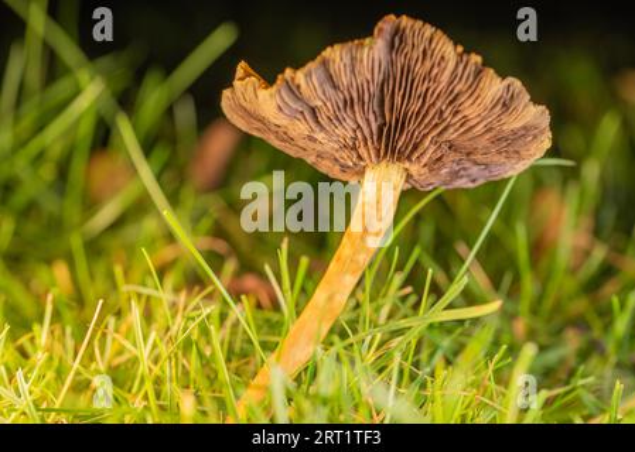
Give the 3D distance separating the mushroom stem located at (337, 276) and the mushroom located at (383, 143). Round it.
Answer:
Approximately 0.02 meters
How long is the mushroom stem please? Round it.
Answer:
Approximately 0.05 meters
